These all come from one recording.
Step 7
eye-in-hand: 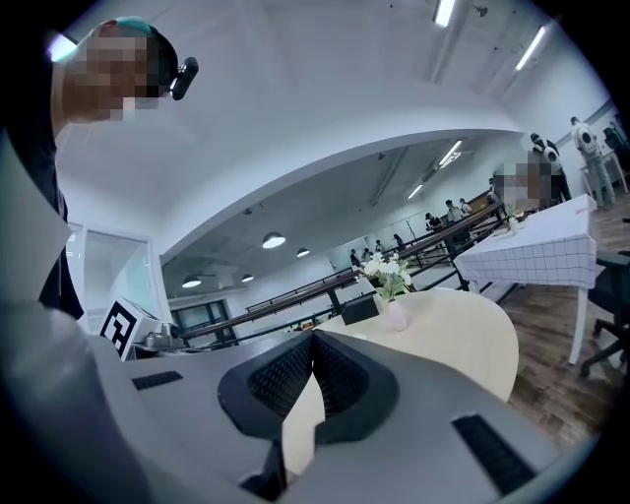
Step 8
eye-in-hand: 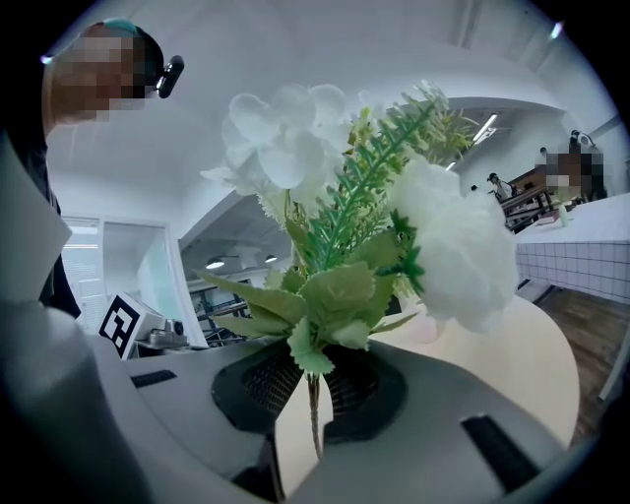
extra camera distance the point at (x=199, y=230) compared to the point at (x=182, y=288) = 0.2m.
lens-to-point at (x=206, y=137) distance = 1.3m.
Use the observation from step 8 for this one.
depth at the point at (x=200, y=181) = 1.5m.
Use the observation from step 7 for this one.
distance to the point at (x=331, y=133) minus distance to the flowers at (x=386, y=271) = 0.8m.
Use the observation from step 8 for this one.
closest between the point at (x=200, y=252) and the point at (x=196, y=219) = The point at (x=196, y=219).
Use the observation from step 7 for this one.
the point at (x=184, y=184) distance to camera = 1.4m.
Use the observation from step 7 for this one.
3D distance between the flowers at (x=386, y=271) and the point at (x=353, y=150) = 1.4m.
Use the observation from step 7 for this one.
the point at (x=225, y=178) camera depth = 1.4m.
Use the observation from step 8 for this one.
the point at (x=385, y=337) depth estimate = 0.4m.
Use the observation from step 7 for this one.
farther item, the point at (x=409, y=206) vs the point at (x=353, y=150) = The point at (x=409, y=206).
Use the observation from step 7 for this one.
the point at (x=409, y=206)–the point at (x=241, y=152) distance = 4.8m.
